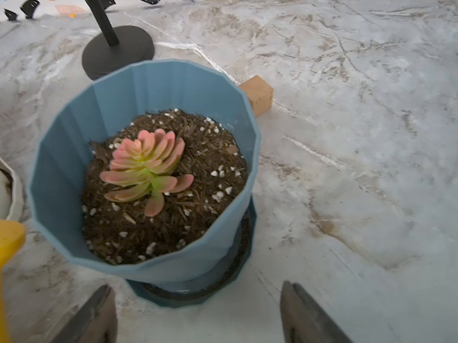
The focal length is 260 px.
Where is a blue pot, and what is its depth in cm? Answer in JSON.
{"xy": [62, 174], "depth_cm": 17.9}
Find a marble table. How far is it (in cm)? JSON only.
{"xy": [401, 158], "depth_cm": 26.3}
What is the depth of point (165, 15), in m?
0.458
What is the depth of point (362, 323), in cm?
19.8
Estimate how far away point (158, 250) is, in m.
0.155
